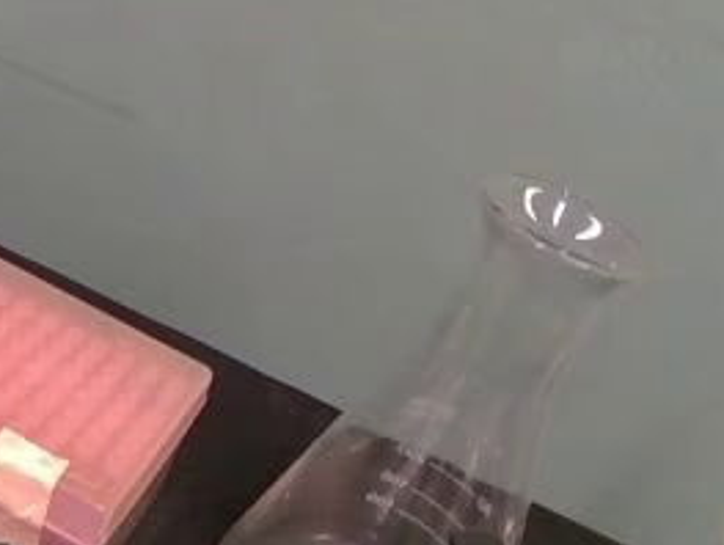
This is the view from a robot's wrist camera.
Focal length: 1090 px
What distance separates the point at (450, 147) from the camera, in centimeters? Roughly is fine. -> 66
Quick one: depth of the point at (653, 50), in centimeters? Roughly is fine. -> 62
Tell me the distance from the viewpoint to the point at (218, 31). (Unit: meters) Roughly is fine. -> 0.66
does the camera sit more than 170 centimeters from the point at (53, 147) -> no
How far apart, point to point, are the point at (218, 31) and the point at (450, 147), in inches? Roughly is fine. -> 6
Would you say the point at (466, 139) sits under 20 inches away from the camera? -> no
